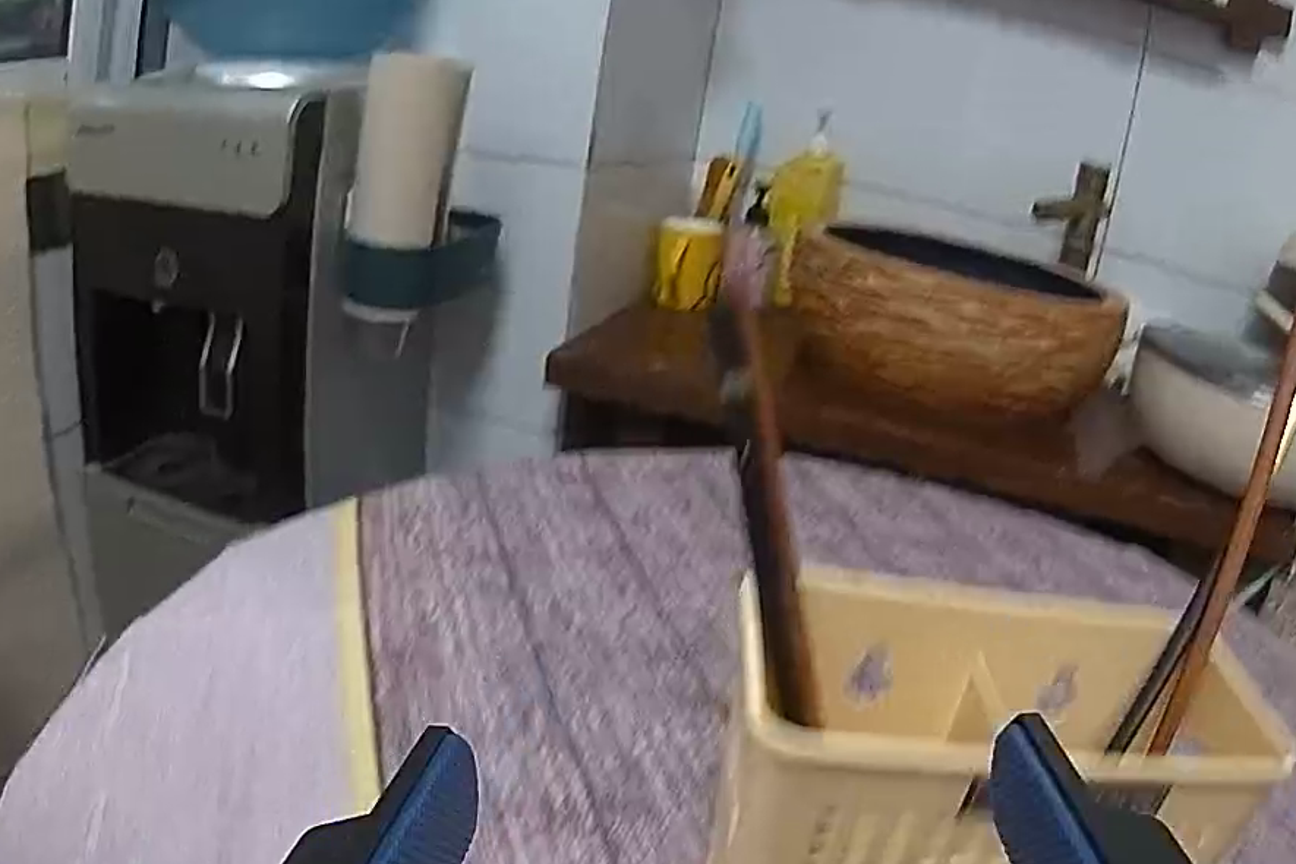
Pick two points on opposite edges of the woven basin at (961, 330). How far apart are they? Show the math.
True size ≈ 33.9 cm
Edge pixels: (792, 284), (1108, 367)
Apparent size = √((1108 - 792)² + (367 - 284)²) = 327 px
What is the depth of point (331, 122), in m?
0.650
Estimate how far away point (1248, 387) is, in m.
0.757
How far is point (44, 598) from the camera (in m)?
0.782
